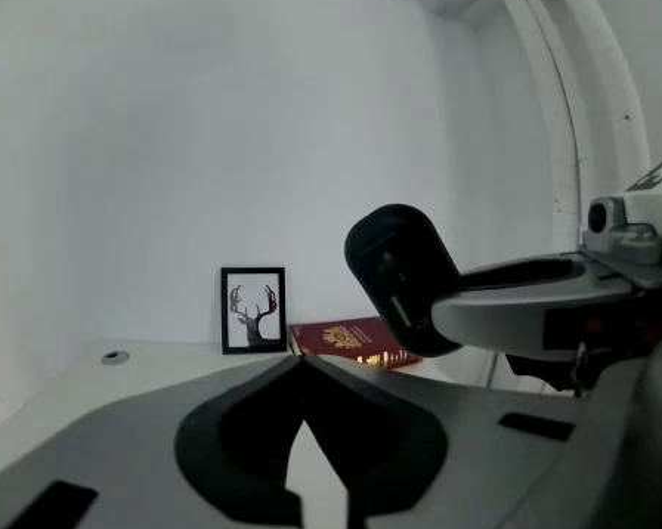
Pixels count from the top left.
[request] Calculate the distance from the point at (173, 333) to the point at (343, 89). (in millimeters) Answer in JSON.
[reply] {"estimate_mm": 764}
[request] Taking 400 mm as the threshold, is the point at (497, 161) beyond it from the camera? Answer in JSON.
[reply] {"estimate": true}
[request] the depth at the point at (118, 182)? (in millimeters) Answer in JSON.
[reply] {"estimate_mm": 353}
